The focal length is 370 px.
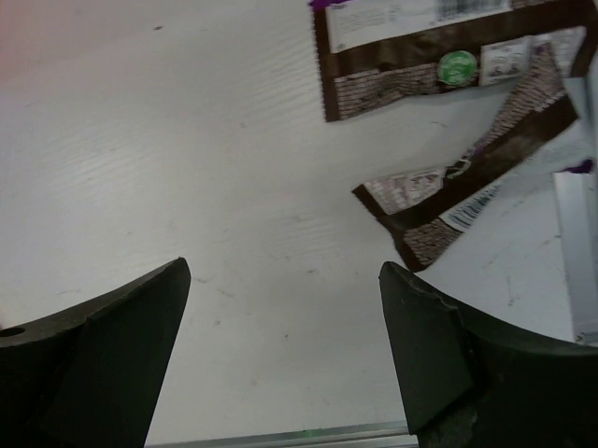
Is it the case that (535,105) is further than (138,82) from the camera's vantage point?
No

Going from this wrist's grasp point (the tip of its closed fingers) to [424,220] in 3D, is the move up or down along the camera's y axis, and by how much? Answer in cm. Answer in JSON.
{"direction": "up", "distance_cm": 2.1}

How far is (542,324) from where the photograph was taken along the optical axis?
0.226m

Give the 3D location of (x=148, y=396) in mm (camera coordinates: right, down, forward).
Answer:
(-46, 51, 111)

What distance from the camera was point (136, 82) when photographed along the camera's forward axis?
8.84 inches

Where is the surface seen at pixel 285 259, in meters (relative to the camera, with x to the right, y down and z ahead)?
(-0.009, 0.019, 0.243)

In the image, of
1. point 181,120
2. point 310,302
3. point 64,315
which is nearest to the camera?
point 64,315

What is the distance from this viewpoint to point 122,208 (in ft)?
0.830

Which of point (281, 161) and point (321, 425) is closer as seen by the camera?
point (281, 161)

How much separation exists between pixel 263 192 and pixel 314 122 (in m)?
0.054

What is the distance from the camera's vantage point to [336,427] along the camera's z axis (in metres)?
0.280

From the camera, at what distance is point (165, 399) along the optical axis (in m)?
0.301

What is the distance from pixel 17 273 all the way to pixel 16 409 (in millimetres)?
287

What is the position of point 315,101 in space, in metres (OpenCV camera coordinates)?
(0.009, -0.074, 0.210)

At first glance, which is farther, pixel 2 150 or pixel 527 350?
pixel 2 150

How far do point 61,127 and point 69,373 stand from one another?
226 millimetres

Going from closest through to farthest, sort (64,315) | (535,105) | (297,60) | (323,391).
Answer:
(64,315) → (535,105) → (297,60) → (323,391)

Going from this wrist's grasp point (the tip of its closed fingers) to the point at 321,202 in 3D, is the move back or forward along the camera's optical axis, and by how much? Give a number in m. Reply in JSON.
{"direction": "forward", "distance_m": 0.078}

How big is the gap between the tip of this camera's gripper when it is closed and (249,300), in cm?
11.7

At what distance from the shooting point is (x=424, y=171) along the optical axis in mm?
192

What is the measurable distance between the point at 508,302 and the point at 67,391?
0.769 ft

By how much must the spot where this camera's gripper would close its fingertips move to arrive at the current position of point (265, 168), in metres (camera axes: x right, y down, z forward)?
(-0.014, -0.054, 0.077)

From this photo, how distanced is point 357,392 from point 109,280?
0.202 meters

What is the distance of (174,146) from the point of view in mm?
233

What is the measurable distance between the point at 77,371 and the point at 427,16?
0.636 ft

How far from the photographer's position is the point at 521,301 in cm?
22.4

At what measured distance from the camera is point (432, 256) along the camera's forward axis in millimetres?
204
